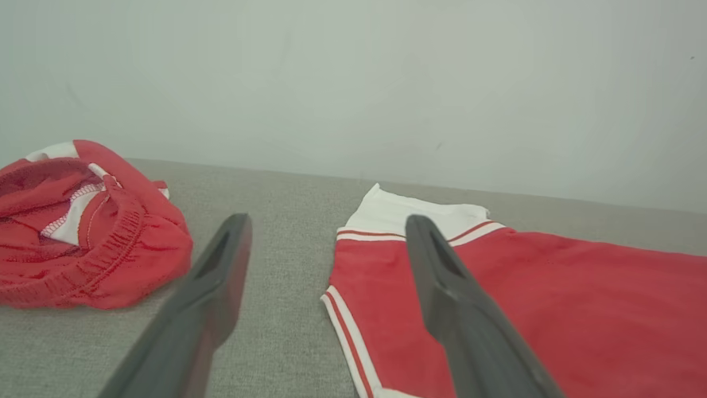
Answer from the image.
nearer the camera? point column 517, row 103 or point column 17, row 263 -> point column 17, row 263
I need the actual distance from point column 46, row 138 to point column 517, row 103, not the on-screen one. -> 75.0 centimeters
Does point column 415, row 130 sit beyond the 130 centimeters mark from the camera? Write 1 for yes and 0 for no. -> 0
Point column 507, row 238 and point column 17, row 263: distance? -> 37.8 centimeters
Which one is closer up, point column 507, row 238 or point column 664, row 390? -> point column 664, row 390
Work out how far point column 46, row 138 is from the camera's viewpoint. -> 55.8 centimeters
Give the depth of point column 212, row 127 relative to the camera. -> 59.2 centimeters
